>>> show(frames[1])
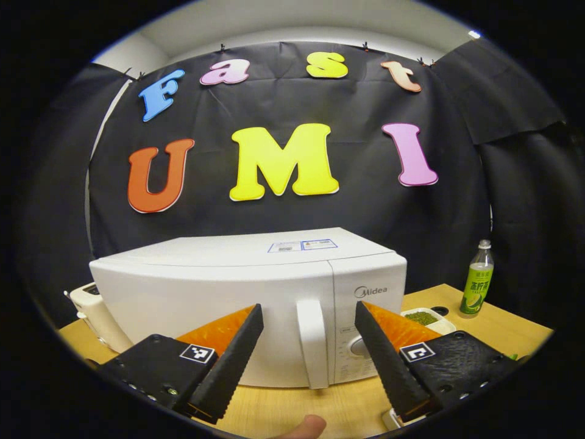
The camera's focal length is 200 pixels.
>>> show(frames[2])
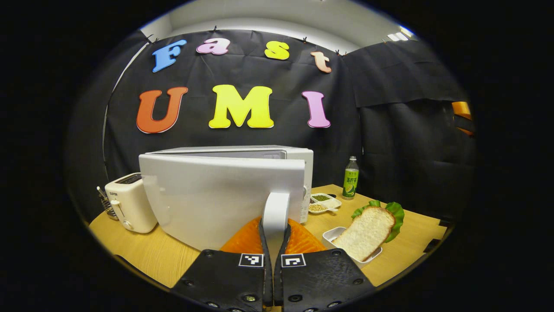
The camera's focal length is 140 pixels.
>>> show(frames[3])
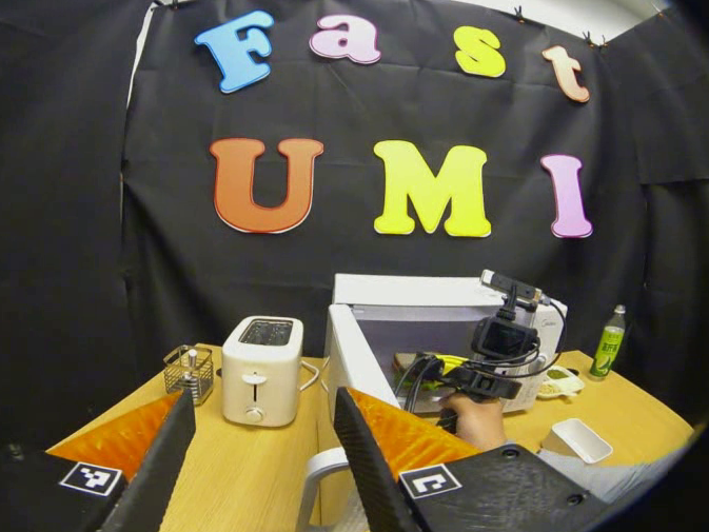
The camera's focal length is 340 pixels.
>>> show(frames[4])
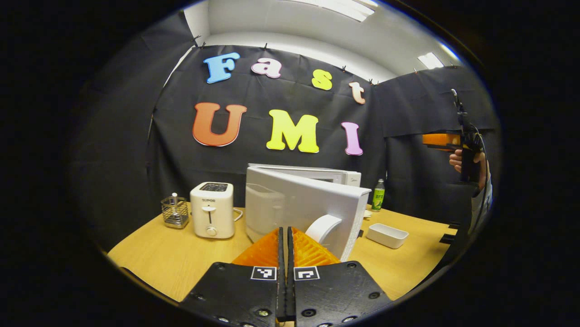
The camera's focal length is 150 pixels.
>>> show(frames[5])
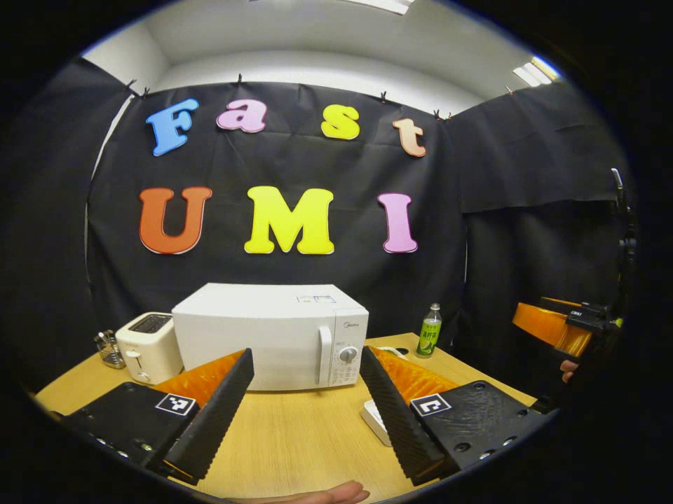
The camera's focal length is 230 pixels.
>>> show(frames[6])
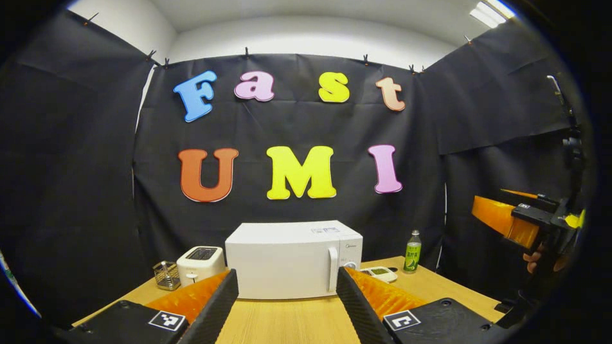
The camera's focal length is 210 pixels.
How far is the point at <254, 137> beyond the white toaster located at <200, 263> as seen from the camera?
0.506 meters.
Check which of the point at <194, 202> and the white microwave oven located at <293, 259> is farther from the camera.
The point at <194, 202>.
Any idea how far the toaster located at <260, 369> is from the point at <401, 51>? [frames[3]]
1.044 meters.
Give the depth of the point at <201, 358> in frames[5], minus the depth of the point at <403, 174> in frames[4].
-0.621 meters.
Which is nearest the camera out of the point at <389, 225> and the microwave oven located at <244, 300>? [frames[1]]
The microwave oven located at <244, 300>.
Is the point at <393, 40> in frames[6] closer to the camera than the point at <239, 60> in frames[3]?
No.
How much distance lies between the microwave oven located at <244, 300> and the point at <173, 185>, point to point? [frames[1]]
0.613 meters.
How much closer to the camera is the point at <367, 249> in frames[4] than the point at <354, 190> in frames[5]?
0.585 meters.
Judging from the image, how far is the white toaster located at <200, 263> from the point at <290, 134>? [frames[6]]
0.787 meters.
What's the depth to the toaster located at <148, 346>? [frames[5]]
0.304 meters.
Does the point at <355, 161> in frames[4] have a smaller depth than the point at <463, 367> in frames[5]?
No.
